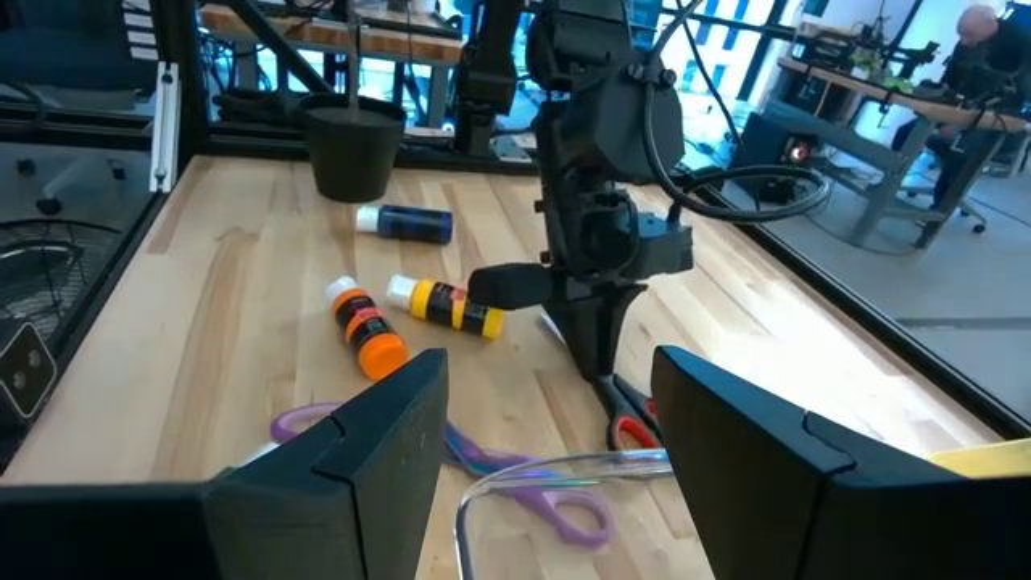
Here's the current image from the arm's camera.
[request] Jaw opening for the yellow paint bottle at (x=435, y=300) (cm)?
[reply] 3.3 centimeters
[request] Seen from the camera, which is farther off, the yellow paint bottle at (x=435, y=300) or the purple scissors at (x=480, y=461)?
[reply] The yellow paint bottle
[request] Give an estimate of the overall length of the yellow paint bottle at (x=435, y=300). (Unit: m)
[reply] 0.100 meters
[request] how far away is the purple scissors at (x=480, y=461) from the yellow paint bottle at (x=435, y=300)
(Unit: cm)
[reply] 14.5 centimeters
